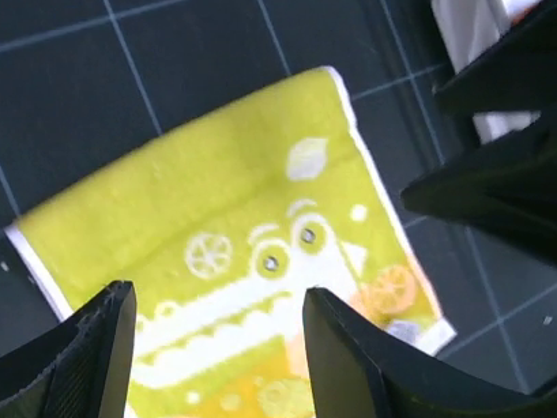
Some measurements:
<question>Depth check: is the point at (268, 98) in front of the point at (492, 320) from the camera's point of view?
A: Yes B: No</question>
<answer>A</answer>
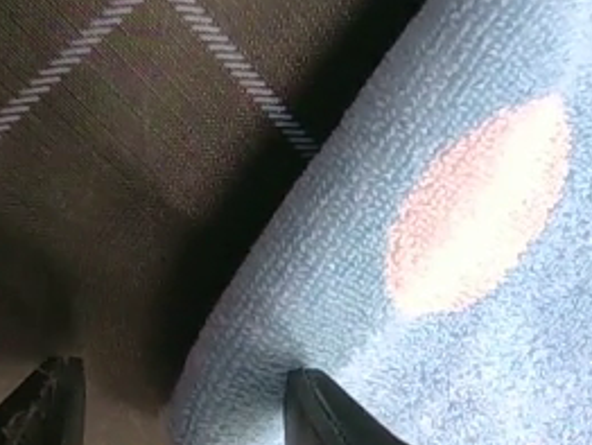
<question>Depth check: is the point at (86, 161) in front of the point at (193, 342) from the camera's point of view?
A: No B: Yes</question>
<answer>B</answer>
